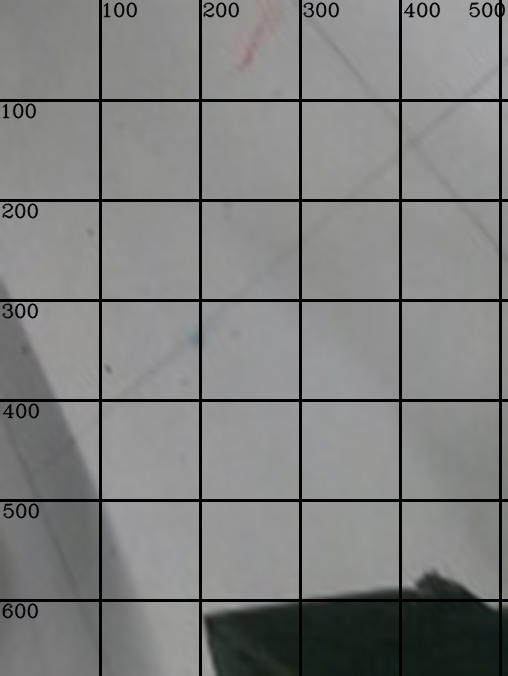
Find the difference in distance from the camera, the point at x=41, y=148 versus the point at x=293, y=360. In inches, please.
1.8 inches
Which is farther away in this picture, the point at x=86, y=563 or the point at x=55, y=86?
The point at x=55, y=86
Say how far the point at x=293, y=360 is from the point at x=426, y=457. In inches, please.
1.1 inches
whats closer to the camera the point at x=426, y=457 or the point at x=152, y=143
The point at x=426, y=457
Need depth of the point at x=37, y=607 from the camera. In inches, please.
6.9 inches
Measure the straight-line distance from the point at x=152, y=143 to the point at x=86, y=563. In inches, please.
3.1 inches
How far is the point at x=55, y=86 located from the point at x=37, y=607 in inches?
4.1 inches
